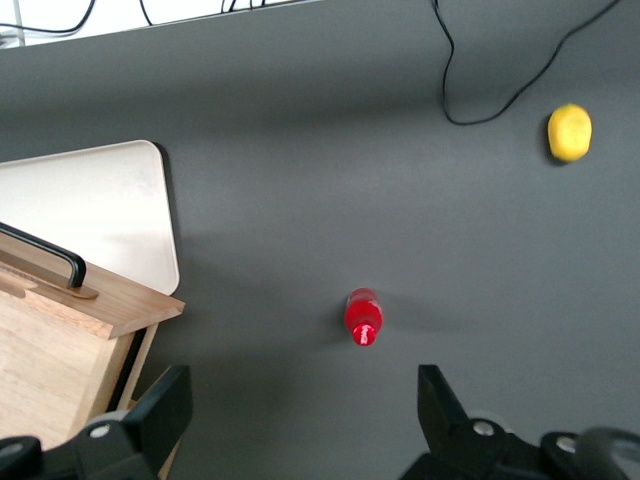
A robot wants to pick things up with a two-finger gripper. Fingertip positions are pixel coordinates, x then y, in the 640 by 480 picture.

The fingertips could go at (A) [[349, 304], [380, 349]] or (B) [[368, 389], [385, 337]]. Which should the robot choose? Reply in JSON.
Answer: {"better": "A", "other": "slips"}

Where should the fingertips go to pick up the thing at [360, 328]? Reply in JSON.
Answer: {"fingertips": [[345, 304], [383, 350]]}

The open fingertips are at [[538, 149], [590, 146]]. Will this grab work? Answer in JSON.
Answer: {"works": true}

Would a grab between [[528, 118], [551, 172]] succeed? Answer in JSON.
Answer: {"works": false, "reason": "slips"}

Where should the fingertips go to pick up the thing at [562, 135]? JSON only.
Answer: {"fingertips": [[553, 108], [575, 162]]}

